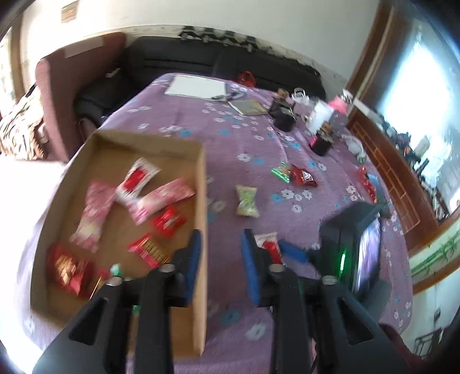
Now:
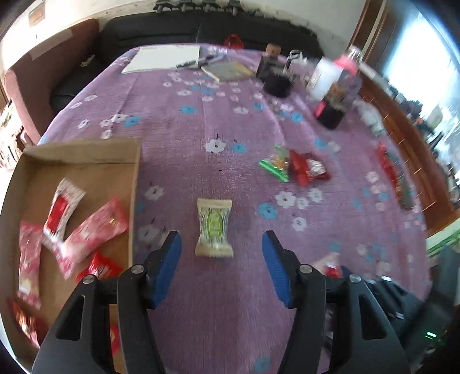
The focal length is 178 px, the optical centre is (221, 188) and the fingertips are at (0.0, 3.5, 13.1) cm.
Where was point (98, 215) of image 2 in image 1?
[173, 183]
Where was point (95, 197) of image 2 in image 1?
[165, 174]
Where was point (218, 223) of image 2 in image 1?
[249, 198]
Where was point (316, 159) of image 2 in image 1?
[308, 172]
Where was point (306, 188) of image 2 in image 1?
[301, 189]
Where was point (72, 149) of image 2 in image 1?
[150, 139]
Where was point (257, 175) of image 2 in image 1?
[270, 178]
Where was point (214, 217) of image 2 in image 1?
[247, 195]
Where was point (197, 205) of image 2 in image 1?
[235, 188]
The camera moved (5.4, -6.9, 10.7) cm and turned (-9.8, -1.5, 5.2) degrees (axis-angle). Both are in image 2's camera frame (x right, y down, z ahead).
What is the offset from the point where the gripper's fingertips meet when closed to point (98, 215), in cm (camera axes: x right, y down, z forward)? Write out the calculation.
Match in image 1: (173, 183)
Lens distortion: too large to triangulate
Depth ≈ 14.1 cm
Right of the camera ≈ -11.9 cm
Down from the camera ≈ 2.6 cm
Offset = (right, down, depth) - fingertips = (-11.9, 2.6, 14.1) - (0.0, 3.5, 13.1) = (-11.9, -0.9, 1.0) cm
If I closed now, would that point be between the fingertips? no
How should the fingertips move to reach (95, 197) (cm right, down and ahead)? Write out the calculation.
Match in image 1: (165, 174)
Lens distortion: too large to triangulate
Depth ≈ 16.2 cm
Right of the camera ≈ -14.0 cm
Down from the camera ≈ 1.0 cm
Offset = (right, down, depth) - fingertips = (-14.0, 1.0, 16.2) - (0.0, 3.5, 13.1) = (-14.0, -2.5, 3.1) cm
If I closed now, would that point be between the fingertips? no
